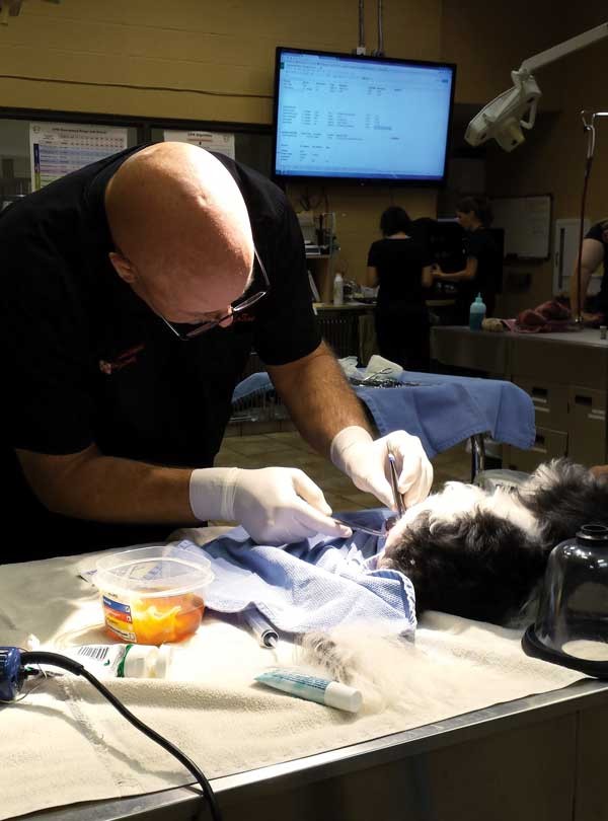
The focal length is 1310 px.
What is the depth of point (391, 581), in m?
1.530
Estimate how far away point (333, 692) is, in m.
1.359
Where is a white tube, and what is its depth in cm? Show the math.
Location: (122, 660)
Endpoints: (55, 651), (169, 663)
Size in pixels = √((169 - 55)² + (663 - 651)²) = 115 px
Actual size ≈ 12.5 cm
Distance from the camera = focal length · actual size / size in pixels = 1310 · 12.5 / 115 = 142.4 cm
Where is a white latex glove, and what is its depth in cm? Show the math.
Location: (264, 502)
Endpoints: (190, 486), (350, 530)
Size in pixels = √((350 - 190)² + (530 - 486)²) = 166 px
Actual size ≈ 21.4 cm
Distance from the camera = focal length · actual size / size in pixels = 1310 · 21.4 / 166 = 168.9 cm
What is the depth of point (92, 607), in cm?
155.4
